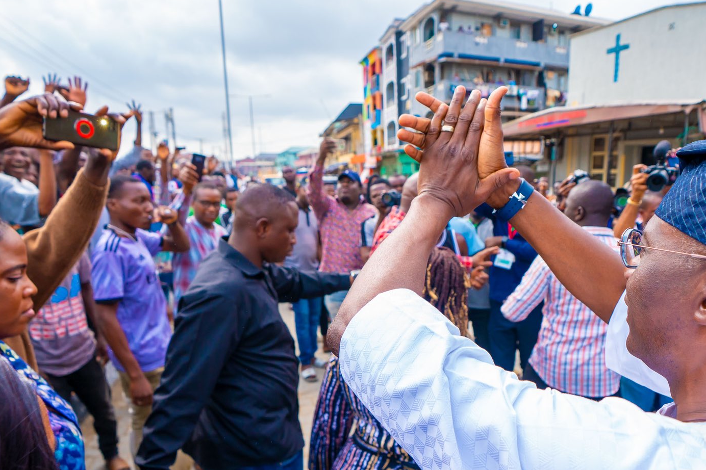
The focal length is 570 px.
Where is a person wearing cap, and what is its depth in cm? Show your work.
Position in the image: (337, 222)
Edge pixels: (331, 140), (333, 317)
Apparent size = √((333 - 331)² + (317 - 140)²) = 177 px
Actual size ≈ 126.2 cm
Distance = focal length · actual size / apparent size = 570 · 126.2 / 177 = 406.4 cm
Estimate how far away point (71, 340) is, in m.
2.442
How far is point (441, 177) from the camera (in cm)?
99.6
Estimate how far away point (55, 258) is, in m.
1.606
